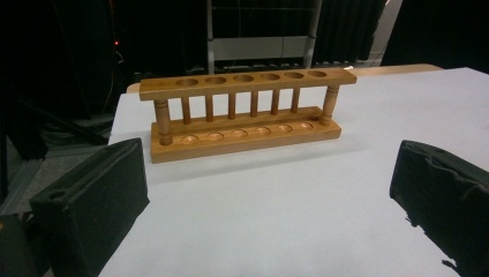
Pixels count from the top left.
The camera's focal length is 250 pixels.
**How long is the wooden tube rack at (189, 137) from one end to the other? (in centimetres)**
around 21.5cm

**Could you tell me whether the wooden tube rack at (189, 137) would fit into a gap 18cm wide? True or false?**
true

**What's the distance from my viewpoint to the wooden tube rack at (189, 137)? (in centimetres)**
Roughly 30.1cm from the viewpoint.

